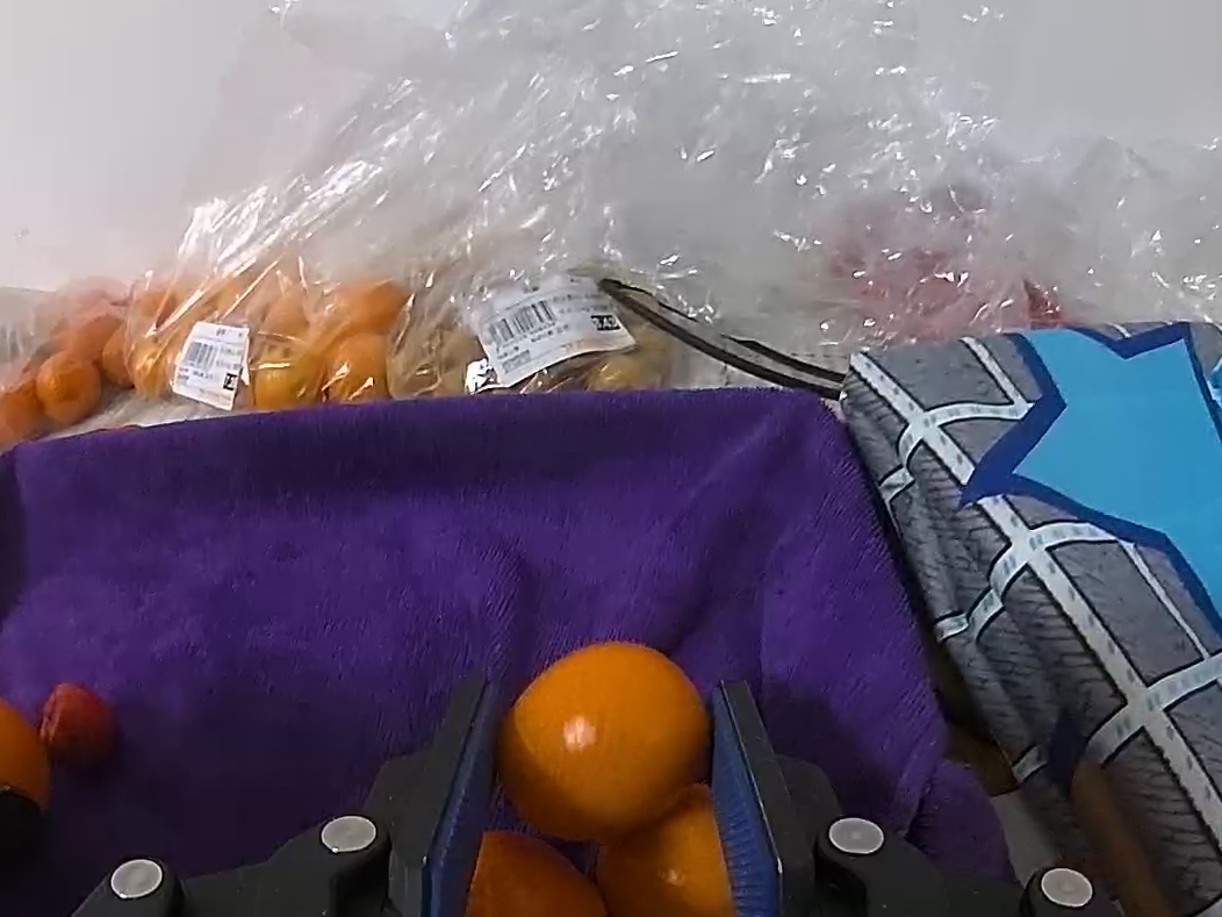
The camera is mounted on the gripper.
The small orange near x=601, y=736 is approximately 36 mm in width.
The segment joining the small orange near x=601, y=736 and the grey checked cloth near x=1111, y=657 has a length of 98 mm.
